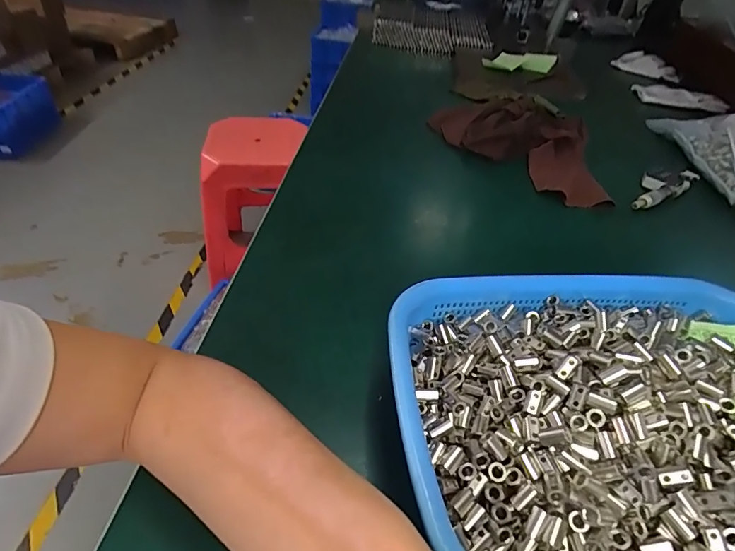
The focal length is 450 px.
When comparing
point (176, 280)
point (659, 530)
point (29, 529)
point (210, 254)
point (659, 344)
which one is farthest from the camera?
point (176, 280)

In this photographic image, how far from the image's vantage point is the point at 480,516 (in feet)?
0.747

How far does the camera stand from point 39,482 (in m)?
0.975

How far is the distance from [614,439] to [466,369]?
9.0 centimetres

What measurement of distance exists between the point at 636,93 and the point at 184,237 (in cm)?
153.0

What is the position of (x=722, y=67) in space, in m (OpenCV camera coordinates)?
(0.790, -0.463, 0.990)

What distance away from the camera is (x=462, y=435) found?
0.258 metres

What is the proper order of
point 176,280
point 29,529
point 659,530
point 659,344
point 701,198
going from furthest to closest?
point 176,280, point 29,529, point 701,198, point 659,344, point 659,530

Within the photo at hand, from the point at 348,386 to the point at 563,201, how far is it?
38.8 cm

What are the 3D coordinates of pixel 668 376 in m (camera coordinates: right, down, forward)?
(0.191, 0.064, 0.282)

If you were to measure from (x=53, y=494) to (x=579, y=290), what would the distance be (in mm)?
1158

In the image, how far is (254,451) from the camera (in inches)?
7.86

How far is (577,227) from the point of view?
22.82 inches

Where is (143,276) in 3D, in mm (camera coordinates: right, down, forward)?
(-813, 4, 1613)

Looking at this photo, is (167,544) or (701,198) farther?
(701,198)

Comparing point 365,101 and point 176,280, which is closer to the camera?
point 365,101

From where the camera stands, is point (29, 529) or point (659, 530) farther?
point (29, 529)

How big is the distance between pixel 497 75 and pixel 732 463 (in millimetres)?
853

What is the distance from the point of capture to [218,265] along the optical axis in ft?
4.717

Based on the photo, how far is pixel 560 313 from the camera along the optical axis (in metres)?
0.328

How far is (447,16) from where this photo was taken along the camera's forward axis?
4.176ft

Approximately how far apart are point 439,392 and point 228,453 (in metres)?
0.132

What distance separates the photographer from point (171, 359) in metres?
0.256
